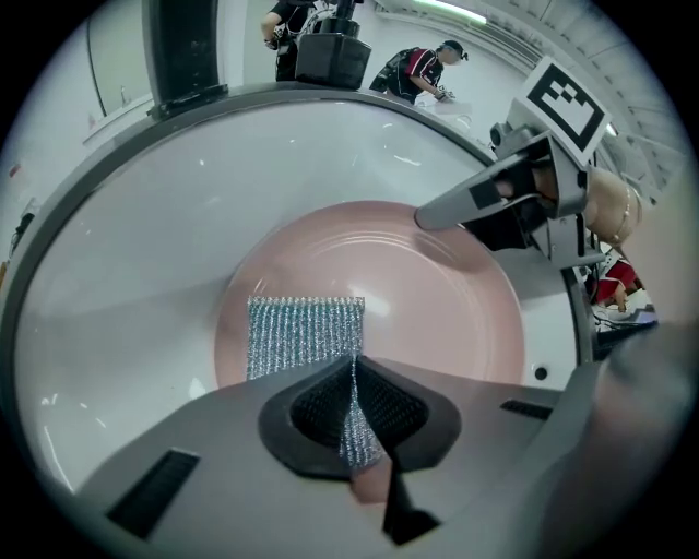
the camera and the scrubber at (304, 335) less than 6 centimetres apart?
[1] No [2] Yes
[1]
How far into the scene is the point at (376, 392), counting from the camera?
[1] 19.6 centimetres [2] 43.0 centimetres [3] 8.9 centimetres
[3]
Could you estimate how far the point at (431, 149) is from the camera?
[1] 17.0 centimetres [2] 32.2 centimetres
[1]
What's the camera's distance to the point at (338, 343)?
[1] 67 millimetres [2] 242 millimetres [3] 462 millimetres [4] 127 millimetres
[4]
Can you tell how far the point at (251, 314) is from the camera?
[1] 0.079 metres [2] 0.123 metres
[2]
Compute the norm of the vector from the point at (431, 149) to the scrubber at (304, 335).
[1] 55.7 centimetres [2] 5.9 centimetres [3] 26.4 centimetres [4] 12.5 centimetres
[3]
